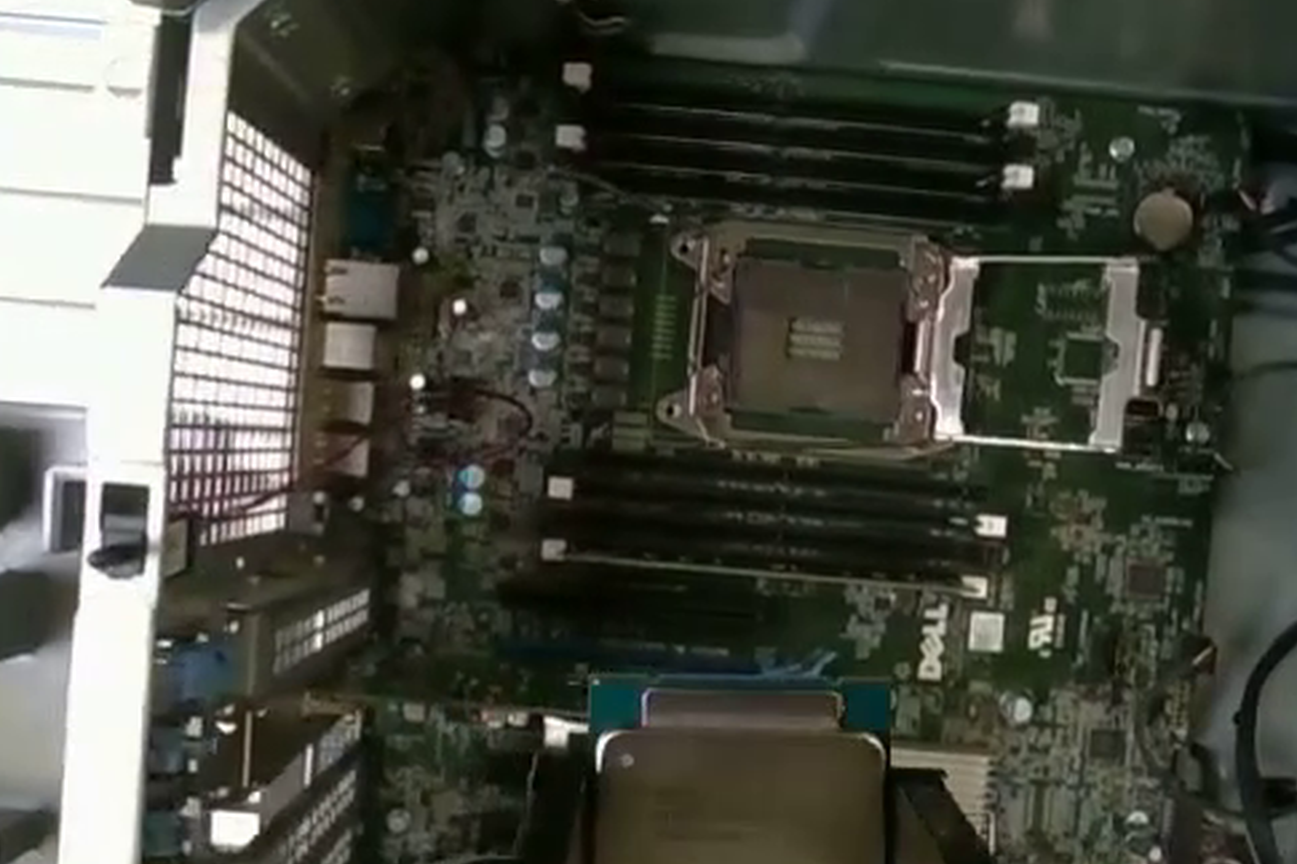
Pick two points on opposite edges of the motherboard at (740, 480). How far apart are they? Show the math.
Real size ≈ 29.0 cm
Edge pixels: (373, 475), (1213, 487)
Size in pixels = sqrt((1213 - 373)^2 + (487 - 475)^2) = 840 px
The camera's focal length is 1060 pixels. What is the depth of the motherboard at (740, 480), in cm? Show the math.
Distance = focal length * real size / size in pixels = 1060 * 29.0 / 840 = 36.6 cm
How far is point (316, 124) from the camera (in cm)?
31.4
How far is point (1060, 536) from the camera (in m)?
0.366
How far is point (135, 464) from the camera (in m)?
0.215
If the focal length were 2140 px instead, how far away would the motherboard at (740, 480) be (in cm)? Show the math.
Distance = focal length * real size / size in pixels = 2140 * 29.0 / 840 = 73.9 cm
